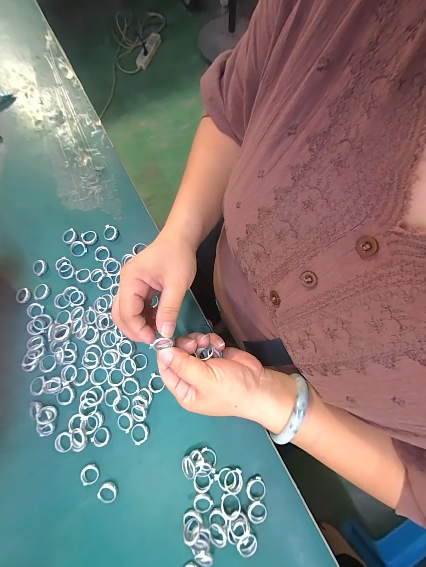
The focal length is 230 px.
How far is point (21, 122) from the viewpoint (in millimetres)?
370

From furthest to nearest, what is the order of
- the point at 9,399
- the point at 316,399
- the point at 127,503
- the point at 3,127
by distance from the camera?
the point at 3,127 > the point at 9,399 > the point at 127,503 > the point at 316,399

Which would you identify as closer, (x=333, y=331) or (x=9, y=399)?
(x=333, y=331)

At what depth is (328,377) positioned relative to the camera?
183mm

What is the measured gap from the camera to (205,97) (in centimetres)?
27.2

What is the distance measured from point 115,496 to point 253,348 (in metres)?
0.233

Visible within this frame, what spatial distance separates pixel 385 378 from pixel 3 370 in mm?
415

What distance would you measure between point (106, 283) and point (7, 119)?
1.075 ft

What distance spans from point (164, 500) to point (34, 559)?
6.18 inches

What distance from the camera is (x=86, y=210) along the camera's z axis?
33.5 centimetres

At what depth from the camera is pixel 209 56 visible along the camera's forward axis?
1.381 metres

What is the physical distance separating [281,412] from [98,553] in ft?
0.874

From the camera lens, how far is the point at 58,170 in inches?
13.79

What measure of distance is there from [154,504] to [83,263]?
0.307 m

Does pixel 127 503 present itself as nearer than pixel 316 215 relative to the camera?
No

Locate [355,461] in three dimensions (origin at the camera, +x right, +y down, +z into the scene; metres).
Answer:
(0.127, 0.160, 0.206)

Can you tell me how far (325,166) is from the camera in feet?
0.501

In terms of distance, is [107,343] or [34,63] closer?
[107,343]

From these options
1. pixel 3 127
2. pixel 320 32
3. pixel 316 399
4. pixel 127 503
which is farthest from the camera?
pixel 3 127

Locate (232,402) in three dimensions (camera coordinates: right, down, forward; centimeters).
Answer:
(1.7, 10.6, 20.6)

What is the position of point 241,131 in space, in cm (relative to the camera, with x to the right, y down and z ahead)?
(3.2, -17.1, 25.9)

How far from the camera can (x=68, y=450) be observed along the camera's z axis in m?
0.276

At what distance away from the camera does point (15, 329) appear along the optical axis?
0.307 meters
